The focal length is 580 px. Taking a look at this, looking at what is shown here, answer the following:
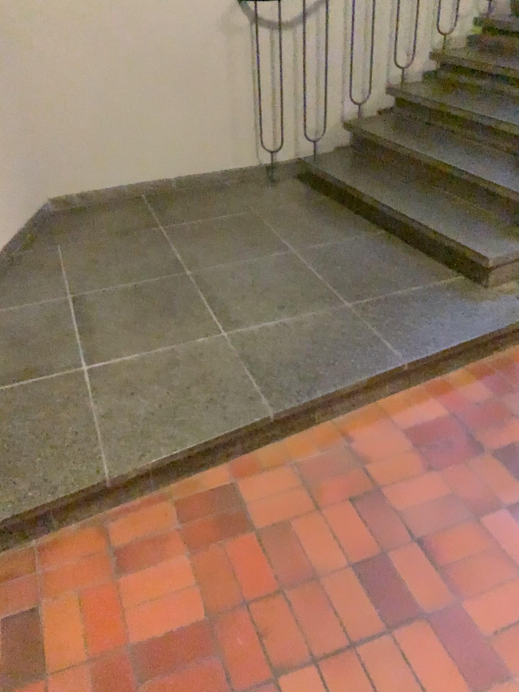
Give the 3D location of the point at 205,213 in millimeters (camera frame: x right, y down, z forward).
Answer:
(-308, -728, 3363)

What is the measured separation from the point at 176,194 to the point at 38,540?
2442 millimetres

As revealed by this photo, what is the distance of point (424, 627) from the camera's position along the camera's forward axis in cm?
144

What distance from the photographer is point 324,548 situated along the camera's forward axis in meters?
1.64

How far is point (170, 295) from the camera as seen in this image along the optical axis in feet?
8.50

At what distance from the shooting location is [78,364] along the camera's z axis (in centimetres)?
218

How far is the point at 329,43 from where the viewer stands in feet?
11.8

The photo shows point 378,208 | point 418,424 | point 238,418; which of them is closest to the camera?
point 238,418

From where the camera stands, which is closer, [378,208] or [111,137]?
[378,208]

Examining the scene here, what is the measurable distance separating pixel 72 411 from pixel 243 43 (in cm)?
252

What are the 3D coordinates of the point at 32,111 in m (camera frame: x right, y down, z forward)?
(-1.22, -1.23, 3.13)

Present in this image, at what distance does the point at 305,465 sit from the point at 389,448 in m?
0.29

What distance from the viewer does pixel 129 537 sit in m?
1.70

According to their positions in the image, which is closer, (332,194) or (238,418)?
(238,418)

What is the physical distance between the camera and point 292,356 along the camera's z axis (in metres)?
2.15

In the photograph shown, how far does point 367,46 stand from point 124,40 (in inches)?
60.5

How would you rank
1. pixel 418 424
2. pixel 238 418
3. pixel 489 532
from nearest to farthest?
pixel 489 532 → pixel 238 418 → pixel 418 424

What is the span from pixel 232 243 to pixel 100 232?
775 mm

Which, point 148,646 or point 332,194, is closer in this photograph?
point 148,646

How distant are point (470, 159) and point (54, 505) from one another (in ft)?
8.22

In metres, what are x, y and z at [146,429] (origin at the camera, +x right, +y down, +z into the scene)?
(-0.36, 0.29, 1.86)

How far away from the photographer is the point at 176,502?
180 centimetres

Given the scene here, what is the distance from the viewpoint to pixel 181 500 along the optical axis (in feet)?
5.93
